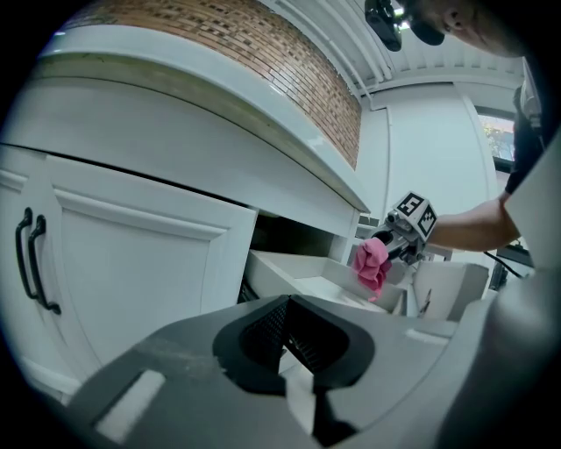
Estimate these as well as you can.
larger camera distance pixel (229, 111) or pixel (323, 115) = pixel (323, 115)
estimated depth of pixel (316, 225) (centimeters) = 25.8
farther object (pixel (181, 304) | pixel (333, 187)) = pixel (333, 187)
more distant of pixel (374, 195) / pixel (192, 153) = pixel (374, 195)
